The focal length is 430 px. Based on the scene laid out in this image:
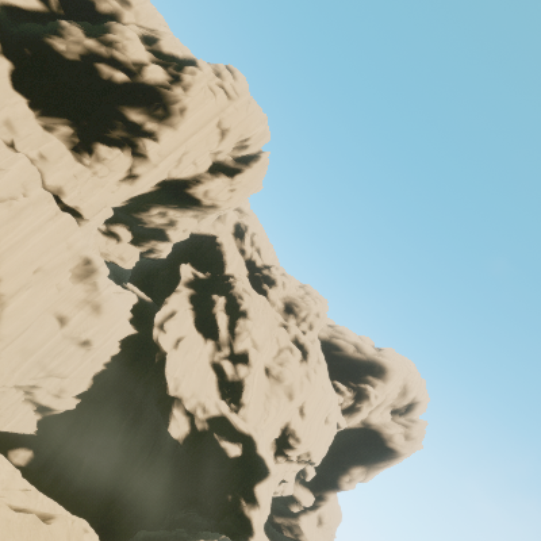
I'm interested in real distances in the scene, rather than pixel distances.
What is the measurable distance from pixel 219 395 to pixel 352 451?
143 feet

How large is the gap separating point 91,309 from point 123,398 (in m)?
8.84

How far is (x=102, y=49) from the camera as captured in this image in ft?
107

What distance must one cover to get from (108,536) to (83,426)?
9.67m

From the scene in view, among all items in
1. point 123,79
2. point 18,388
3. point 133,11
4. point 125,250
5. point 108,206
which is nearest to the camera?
point 18,388

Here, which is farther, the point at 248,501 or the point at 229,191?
the point at 229,191

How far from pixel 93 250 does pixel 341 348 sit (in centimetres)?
4260

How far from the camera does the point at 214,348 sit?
1726 inches

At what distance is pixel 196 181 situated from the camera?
40500 millimetres

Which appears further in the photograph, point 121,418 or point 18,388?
point 121,418

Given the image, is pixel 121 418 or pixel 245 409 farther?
pixel 245 409

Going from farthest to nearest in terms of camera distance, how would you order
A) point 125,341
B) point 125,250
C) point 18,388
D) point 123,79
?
1. point 125,250
2. point 125,341
3. point 123,79
4. point 18,388

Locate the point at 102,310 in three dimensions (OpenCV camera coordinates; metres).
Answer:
(-13.29, 3.22, 32.61)

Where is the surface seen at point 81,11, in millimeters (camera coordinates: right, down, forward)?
(-16445, -21945, 38883)

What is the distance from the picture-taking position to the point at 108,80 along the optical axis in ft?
106

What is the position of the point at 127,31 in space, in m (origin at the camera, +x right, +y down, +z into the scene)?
(-11.02, -17.80, 34.47)

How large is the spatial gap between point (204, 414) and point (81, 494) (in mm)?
11801

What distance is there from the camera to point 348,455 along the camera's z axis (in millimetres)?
73760

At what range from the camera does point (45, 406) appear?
101ft

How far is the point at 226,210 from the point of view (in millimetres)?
47583

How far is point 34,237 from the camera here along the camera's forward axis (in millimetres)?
26404

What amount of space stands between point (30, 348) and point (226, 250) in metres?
32.2

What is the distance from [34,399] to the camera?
1179 inches
